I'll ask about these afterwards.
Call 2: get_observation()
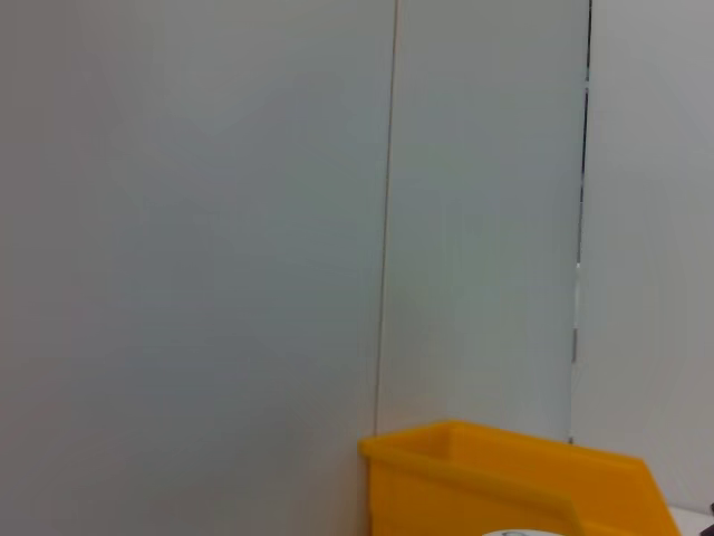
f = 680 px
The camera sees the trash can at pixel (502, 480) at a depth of 19.1in.
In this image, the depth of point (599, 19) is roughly 34.6in.
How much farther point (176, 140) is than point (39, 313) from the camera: 2.4in.
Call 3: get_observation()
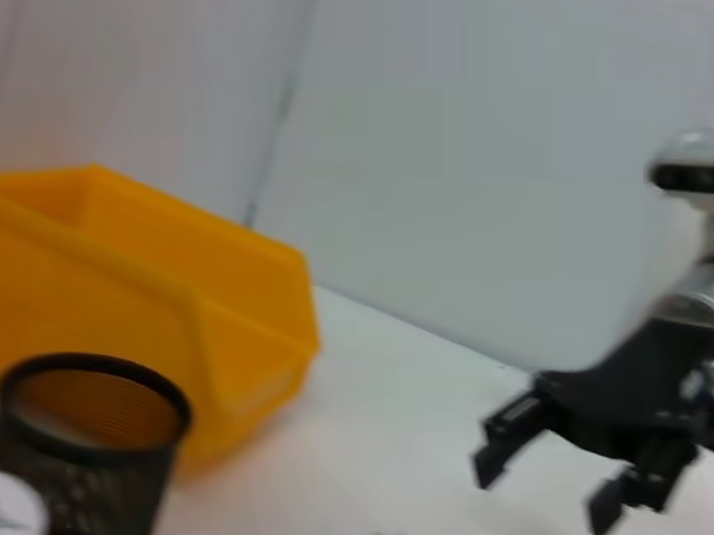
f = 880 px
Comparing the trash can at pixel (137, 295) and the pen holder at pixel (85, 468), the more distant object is the trash can.
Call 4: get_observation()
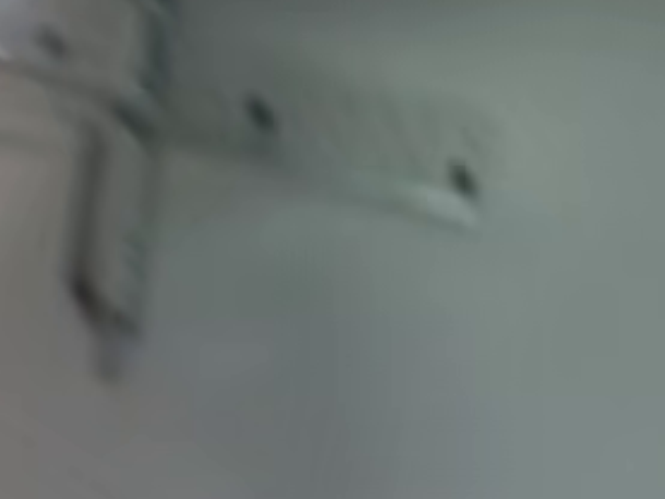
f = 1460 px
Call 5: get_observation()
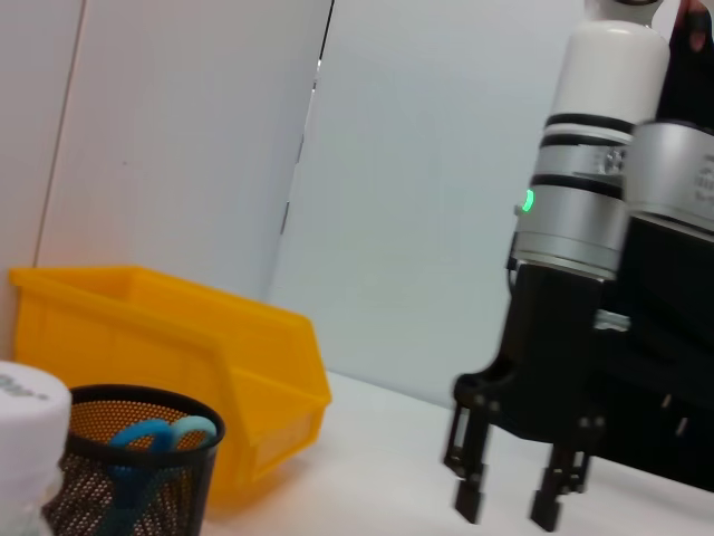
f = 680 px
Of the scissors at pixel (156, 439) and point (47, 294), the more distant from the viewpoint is point (47, 294).
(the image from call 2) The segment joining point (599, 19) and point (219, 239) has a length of 26.2in.
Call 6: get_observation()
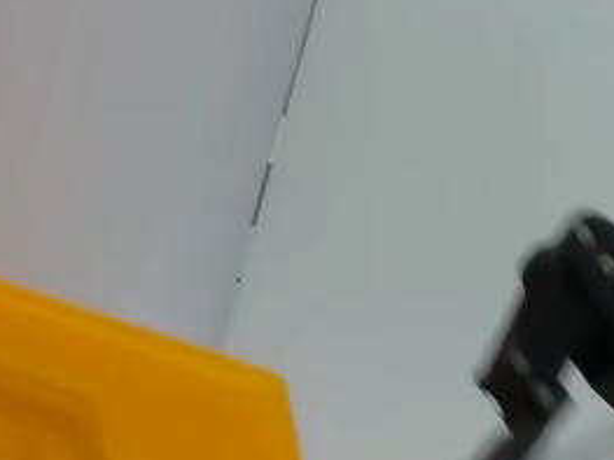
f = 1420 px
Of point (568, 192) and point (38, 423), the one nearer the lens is point (38, 423).
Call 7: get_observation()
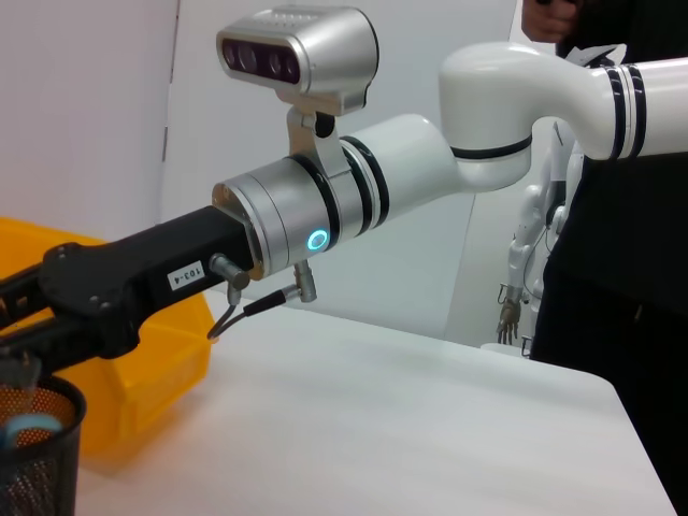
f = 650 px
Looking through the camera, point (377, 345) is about 30.0in away.
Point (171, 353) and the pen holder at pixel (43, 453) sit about 10.0in from each other.
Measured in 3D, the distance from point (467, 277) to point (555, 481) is 77.9in.
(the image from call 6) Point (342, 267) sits 36.7in from the camera.
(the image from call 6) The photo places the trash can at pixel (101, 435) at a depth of 19.3in.
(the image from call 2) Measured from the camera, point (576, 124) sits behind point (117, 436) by 18.7in.
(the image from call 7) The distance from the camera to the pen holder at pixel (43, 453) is 11.4in.
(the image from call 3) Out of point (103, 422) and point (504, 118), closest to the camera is point (103, 422).
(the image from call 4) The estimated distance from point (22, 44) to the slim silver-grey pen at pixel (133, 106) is 1.1in.
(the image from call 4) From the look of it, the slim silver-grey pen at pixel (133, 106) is 13.5in from the camera.
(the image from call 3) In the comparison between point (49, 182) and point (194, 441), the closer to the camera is point (194, 441).
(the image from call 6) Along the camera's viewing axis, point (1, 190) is 28.0in out.
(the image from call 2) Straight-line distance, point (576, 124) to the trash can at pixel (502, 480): 21.4in.
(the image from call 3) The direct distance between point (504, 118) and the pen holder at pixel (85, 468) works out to 24.1in.
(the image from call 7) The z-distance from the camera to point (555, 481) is 20.6in.
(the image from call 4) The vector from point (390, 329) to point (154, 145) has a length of 2.7in.
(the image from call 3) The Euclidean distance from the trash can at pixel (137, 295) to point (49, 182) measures 6.0in.
